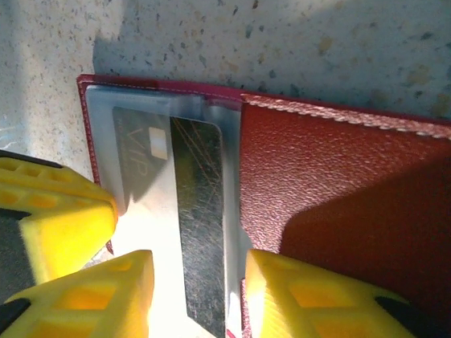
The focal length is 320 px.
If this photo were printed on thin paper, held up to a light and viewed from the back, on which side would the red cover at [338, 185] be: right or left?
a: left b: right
a
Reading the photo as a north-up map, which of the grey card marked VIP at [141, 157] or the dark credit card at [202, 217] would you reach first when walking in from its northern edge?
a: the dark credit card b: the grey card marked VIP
b
